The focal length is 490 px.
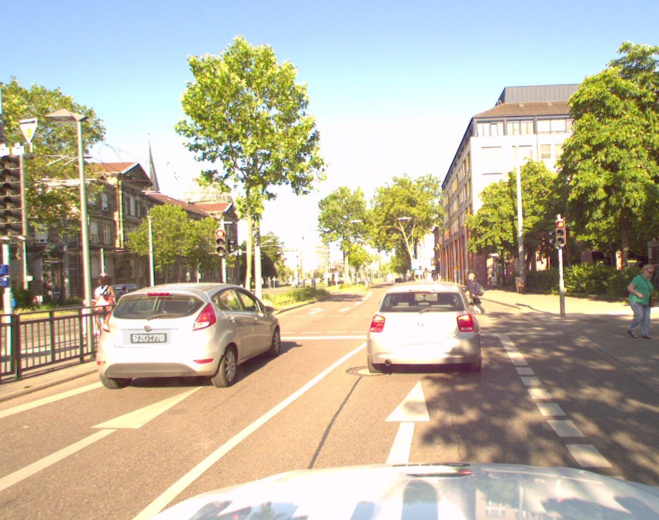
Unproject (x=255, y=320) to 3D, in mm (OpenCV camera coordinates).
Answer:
(-1139, 997, 8406)

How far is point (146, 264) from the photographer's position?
80.2 m

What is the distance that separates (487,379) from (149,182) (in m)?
81.2

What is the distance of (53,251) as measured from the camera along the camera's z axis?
44.3 m

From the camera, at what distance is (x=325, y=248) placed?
70.6 meters

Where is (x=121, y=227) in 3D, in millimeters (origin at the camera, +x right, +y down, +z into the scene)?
(-27799, -4265, 74697)

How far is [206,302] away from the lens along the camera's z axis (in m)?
7.08

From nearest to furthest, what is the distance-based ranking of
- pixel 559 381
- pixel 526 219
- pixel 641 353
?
pixel 559 381
pixel 641 353
pixel 526 219

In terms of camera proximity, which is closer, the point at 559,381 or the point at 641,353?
the point at 559,381

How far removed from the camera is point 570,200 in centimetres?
2095

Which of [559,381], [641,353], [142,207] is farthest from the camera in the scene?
[142,207]

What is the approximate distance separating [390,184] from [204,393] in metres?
73.8

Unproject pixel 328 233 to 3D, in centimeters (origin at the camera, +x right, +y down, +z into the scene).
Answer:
(36, -333, 6336)

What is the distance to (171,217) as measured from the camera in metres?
71.3

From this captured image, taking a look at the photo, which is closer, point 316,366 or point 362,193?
point 316,366

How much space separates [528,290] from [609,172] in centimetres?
1160

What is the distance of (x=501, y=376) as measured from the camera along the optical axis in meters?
6.73

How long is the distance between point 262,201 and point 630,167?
52.3 ft

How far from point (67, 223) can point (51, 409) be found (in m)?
40.9

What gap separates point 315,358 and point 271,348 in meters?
0.88

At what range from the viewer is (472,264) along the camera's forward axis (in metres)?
61.3

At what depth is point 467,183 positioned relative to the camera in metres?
64.4

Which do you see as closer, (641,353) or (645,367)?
(645,367)
